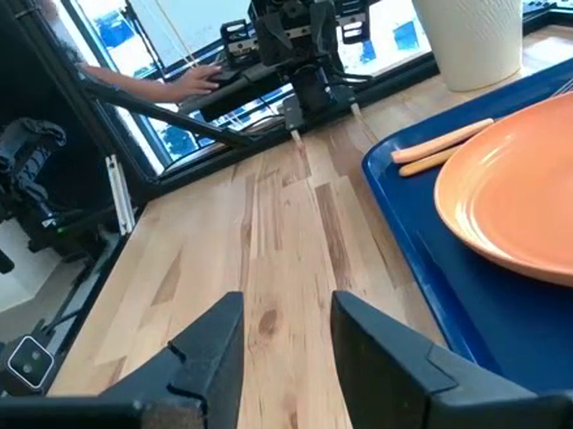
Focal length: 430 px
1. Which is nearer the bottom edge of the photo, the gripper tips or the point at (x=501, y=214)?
the gripper tips
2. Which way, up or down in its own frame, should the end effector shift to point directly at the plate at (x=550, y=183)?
down
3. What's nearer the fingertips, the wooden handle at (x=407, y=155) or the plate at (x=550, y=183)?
the plate
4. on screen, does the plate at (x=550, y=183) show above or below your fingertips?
above
